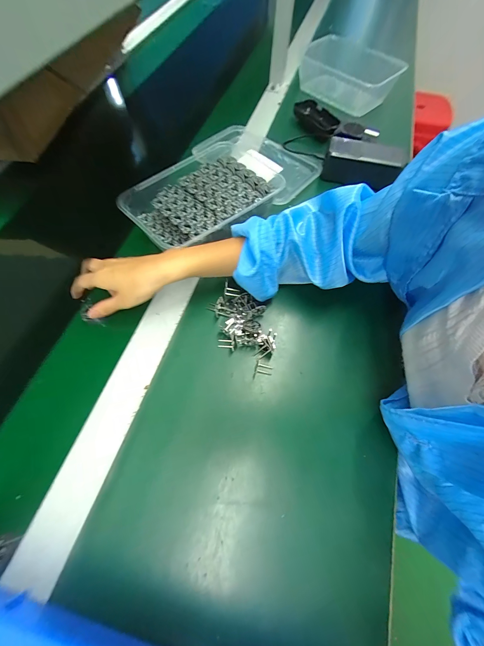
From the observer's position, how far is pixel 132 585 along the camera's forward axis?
9.92 inches

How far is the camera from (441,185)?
21.9cm

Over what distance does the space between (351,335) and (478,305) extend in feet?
0.551

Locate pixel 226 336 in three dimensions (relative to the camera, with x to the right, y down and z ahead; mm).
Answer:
(-20, 18, 353)

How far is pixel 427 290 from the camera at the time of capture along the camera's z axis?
0.830ft

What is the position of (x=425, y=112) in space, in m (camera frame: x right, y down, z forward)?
(0.782, -0.898, 1.139)

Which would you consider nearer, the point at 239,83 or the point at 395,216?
the point at 395,216

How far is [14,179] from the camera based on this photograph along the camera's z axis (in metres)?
0.520

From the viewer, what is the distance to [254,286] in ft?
1.100

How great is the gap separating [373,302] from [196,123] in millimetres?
1156

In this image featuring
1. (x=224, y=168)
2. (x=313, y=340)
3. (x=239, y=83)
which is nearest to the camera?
(x=313, y=340)

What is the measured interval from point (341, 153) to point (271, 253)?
269 mm

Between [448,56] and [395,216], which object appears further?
[448,56]

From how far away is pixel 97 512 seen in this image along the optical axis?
0.269m

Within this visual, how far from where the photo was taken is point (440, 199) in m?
0.215

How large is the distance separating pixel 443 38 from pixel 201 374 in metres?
1.641

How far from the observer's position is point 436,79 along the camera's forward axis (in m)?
1.098

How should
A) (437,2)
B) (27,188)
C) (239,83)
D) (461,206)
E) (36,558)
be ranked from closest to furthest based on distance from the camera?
(461,206) < (36,558) < (27,188) < (239,83) < (437,2)

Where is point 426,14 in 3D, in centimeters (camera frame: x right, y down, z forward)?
(72.9, -121.6, 105.2)

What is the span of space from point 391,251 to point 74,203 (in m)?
0.706

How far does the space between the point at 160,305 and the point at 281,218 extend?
202 mm

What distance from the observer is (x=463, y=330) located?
0.212 metres

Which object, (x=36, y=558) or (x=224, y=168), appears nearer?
(x=36, y=558)
